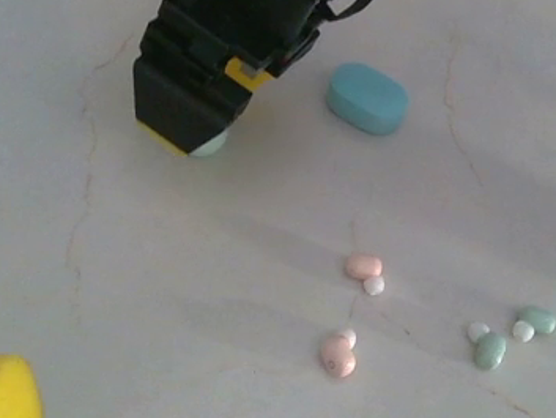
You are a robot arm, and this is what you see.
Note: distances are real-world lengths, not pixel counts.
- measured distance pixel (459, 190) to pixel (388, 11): 186 millimetres
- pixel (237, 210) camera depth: 393 millimetres
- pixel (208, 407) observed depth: 329 millimetres
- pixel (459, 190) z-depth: 419 millimetres
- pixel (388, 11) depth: 516 millimetres
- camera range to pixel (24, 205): 381 millimetres
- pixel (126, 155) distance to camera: 407 millimetres
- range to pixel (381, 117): 423 millimetres
